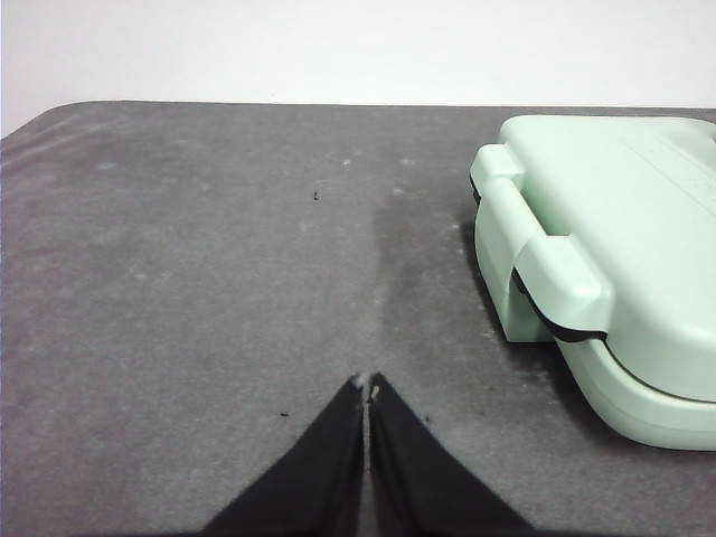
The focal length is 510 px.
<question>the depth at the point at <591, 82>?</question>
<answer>roughly 0.689 meters</answer>
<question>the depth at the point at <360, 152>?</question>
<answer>roughly 0.544 meters</answer>
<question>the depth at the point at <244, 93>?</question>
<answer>roughly 0.665 meters</answer>
